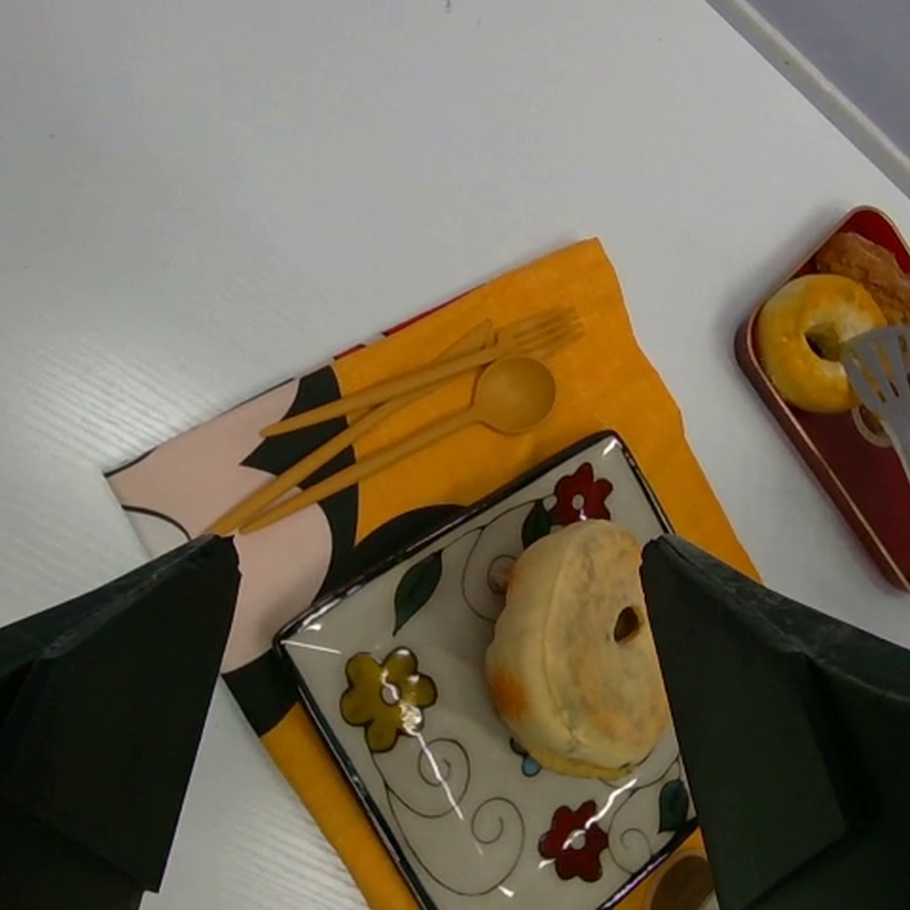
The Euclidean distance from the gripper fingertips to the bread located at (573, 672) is 18cm.
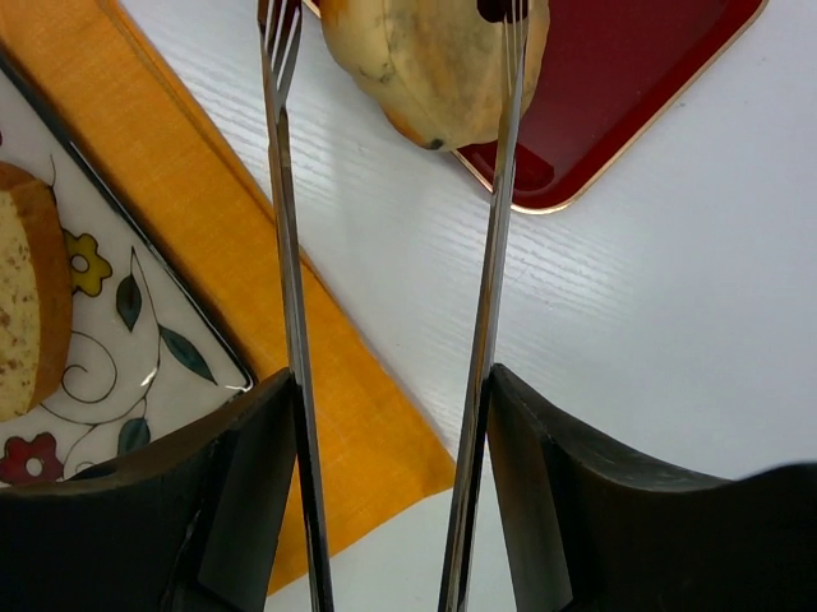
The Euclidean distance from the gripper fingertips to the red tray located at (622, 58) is 21cm.
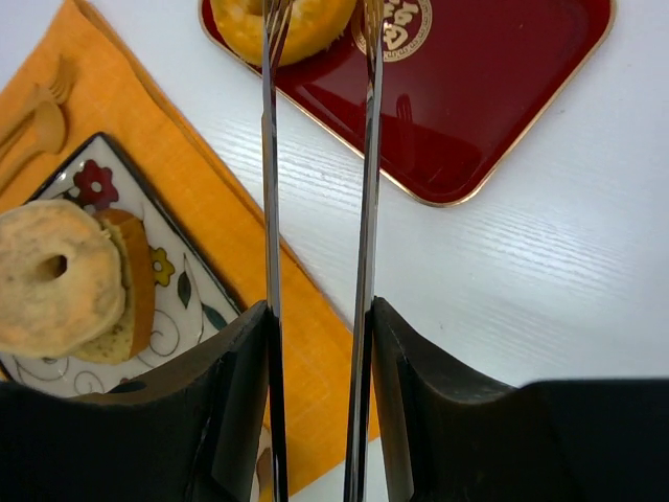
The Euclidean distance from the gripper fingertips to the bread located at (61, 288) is 22cm.
